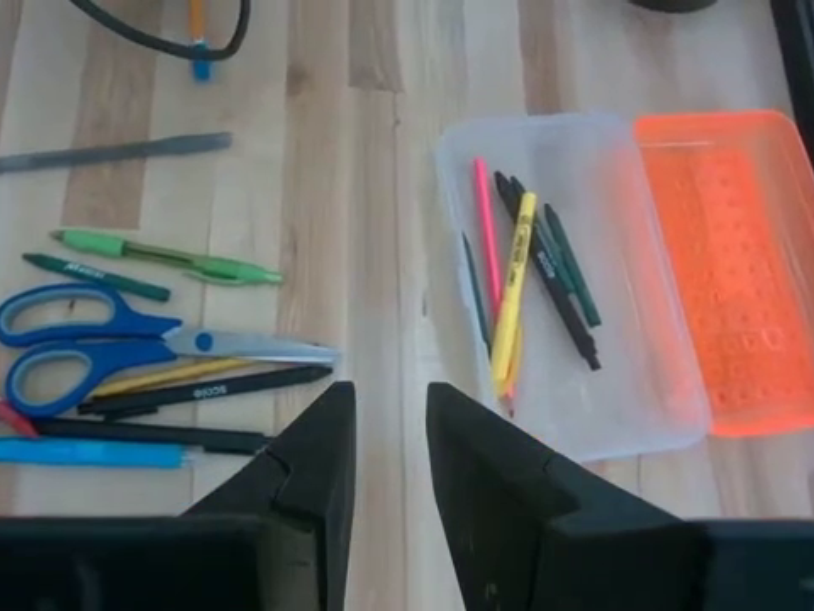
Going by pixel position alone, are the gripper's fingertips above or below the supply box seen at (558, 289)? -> Below.
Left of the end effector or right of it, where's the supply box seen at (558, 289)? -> Right.
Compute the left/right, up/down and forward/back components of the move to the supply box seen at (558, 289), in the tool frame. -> 13.1 cm to the right, 5.7 cm down and 24.2 cm forward.
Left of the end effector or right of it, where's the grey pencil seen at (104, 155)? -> Left.
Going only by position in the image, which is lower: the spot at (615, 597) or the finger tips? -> The spot at (615, 597).
